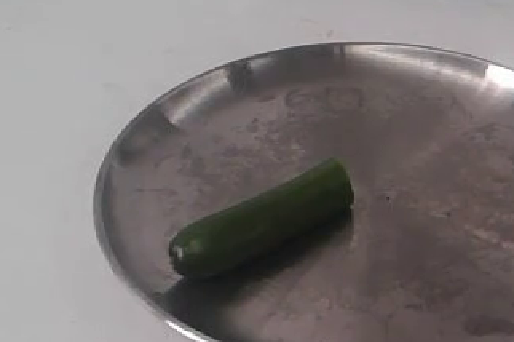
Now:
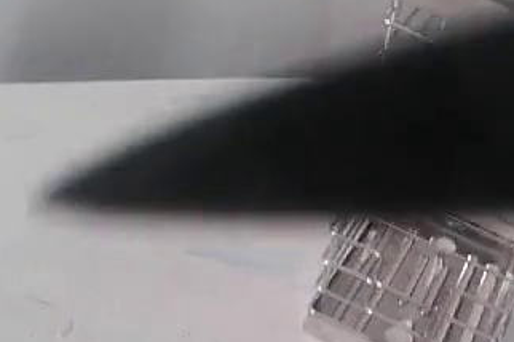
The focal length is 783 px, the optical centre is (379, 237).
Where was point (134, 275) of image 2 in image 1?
[370, 7]
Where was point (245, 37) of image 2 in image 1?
out of view
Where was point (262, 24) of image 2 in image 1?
out of view
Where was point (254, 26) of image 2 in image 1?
out of view
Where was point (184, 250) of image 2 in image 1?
out of view
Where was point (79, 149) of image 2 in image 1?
out of view
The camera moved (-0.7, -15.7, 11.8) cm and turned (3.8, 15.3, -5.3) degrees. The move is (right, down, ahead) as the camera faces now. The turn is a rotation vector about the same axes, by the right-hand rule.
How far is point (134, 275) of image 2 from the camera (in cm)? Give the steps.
Match in image 1: (370, 7)
Lens distortion: small
Corrected for the turn = (370, 7) rotated by (-3.8, -15.3, 5.3) degrees = (177, 46)
Parallax in y = 46 − 275 = -229 px
Pixels from centre = 46 − 237 = -191 px
Depth = (focal length × move down − pixels from centre × move ahead) / parallax = (783 × (-15.7) − (-191) × 11.8) / (-229) = (-12293.1 − (-2253.8)) / (-229) = -10039.3 / (-229) = 43.8 cm
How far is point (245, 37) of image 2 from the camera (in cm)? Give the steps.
Match in image 1: out of view, so can't triangulate
Depth ≈ 66.6 cm
